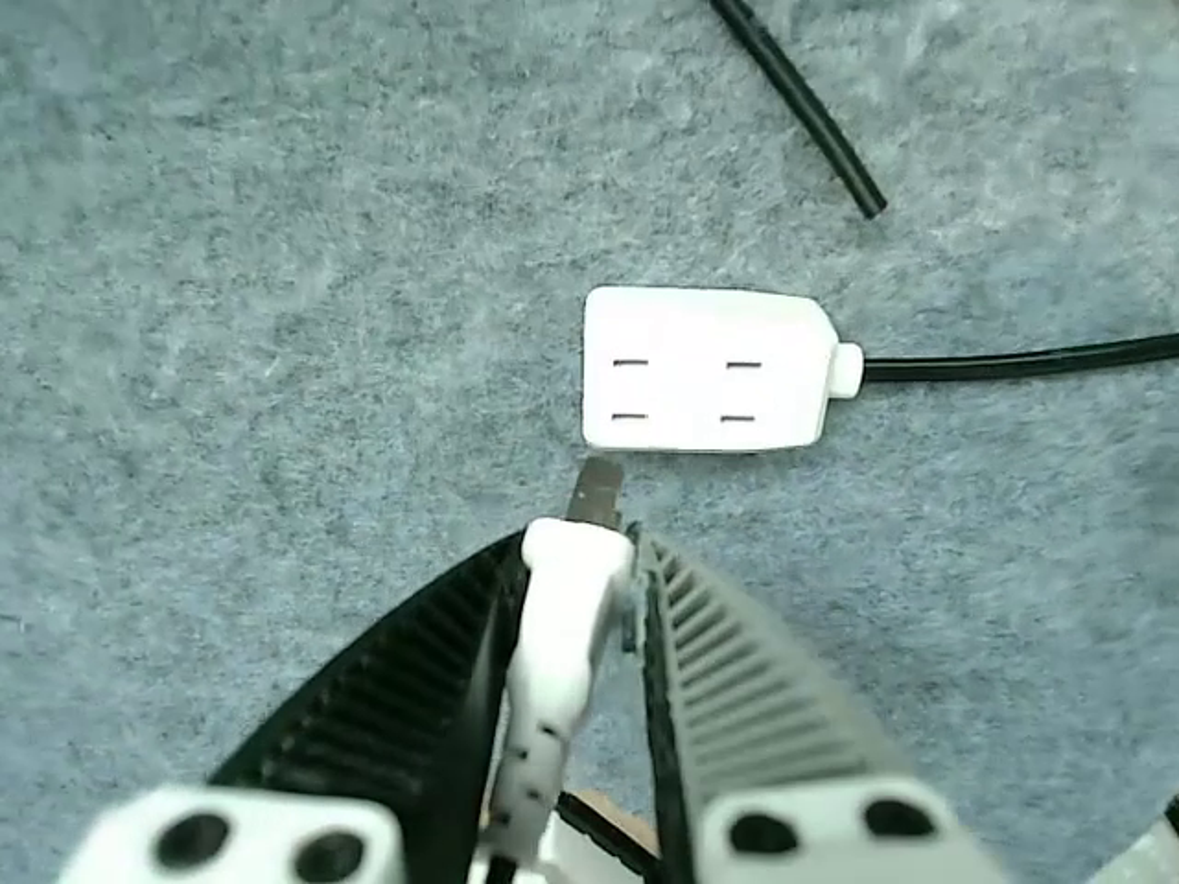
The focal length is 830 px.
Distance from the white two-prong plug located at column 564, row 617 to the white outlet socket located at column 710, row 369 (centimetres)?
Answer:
6.7 centimetres.
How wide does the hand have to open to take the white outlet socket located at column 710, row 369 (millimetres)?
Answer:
33 millimetres.
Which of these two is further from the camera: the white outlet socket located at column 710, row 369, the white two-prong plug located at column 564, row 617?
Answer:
The white outlet socket.
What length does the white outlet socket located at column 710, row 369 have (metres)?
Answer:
0.059 metres.
